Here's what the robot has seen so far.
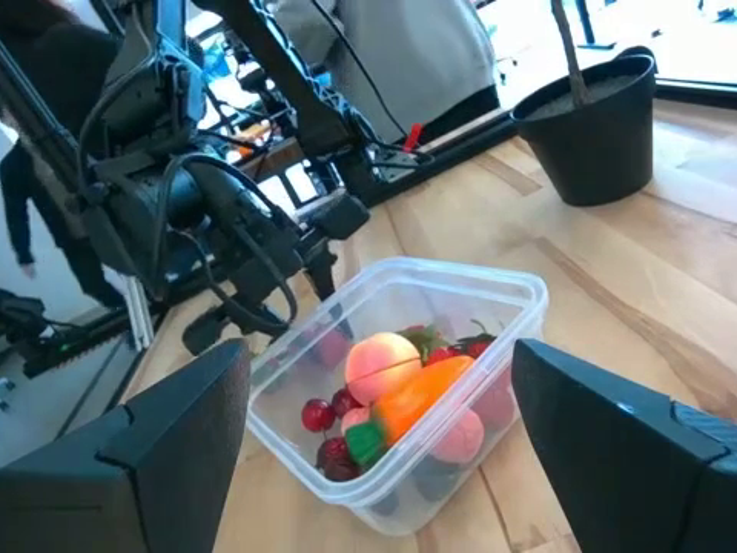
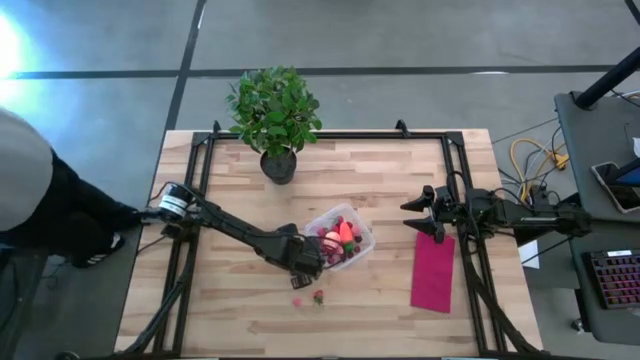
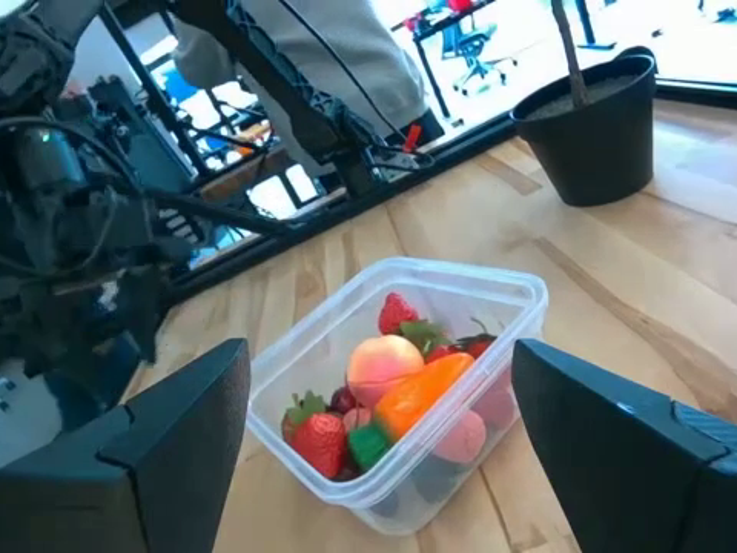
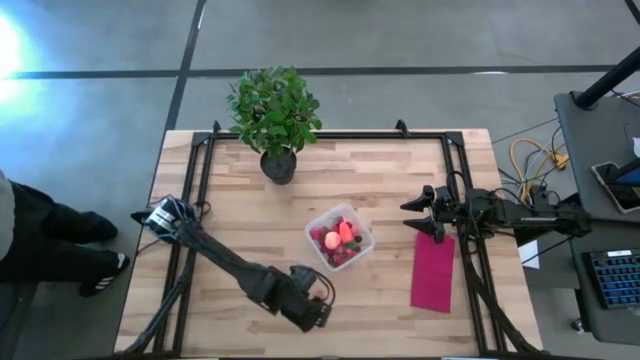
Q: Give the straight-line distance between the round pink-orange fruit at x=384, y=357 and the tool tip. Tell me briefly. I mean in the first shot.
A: Approximately 8.4 in.
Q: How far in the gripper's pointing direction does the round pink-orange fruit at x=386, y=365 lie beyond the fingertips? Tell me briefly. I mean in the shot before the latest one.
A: 7.1 in or so.
